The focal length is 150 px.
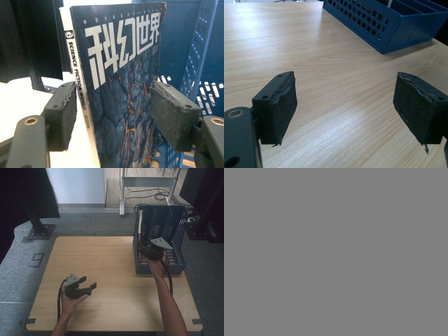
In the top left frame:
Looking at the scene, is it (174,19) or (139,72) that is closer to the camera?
(139,72)

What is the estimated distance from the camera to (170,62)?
0.27 metres

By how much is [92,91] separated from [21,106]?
0.42 meters

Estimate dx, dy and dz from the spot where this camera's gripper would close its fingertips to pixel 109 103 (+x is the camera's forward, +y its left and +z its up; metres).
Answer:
(0.012, 0.003, -0.010)

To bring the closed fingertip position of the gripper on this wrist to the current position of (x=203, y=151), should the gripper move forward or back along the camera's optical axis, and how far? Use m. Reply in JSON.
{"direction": "back", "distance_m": 0.046}

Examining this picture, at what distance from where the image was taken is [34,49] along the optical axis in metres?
1.38

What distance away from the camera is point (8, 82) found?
1.37m

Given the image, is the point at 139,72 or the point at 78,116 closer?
the point at 139,72

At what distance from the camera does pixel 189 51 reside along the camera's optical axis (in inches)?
9.51

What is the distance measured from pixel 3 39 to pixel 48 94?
1123mm

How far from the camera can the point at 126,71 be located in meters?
0.15

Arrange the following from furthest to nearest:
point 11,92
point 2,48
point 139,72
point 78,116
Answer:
point 2,48
point 11,92
point 78,116
point 139,72

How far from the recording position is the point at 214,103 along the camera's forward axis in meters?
0.28

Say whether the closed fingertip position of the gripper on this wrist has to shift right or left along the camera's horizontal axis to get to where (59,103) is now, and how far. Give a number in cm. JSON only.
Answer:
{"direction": "left", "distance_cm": 2.6}

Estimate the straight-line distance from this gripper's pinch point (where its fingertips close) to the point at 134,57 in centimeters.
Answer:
6.9

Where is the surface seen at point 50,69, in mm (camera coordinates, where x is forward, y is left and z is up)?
(1455, 602, 141)

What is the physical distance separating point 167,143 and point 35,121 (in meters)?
0.30

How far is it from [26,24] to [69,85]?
1444mm

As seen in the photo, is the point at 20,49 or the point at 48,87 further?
the point at 48,87

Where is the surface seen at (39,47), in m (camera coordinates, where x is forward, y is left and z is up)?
(1.359, 0.670, 0.340)

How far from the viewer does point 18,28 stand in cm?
125.7

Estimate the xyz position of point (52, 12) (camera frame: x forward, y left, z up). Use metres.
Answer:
(1.193, 0.484, 0.575)

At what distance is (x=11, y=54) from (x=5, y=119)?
1.18 metres

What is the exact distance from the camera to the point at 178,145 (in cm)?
7.9

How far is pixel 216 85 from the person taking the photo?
0.876ft

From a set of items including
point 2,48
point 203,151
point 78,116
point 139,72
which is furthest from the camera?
point 2,48

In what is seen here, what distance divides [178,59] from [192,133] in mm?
210
